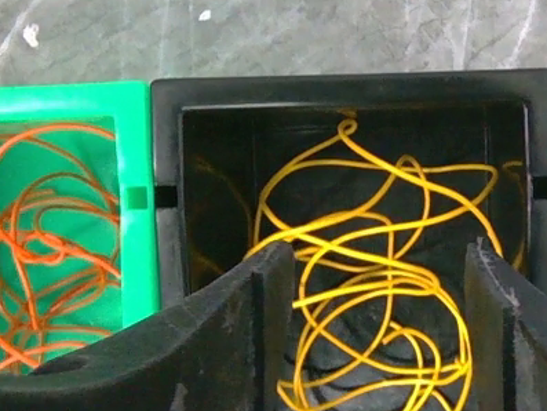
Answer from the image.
Seen from the camera, the spot at pixel (153, 222) lies at a depth of 18.9 centimeters.
Measured in 3D, the distance from the spot at pixel (522, 64) to the spot at pixel (153, 222) is 15.9 centimeters.
The spot at pixel (135, 355) has a depth from the camera of 8.4 centimeters.
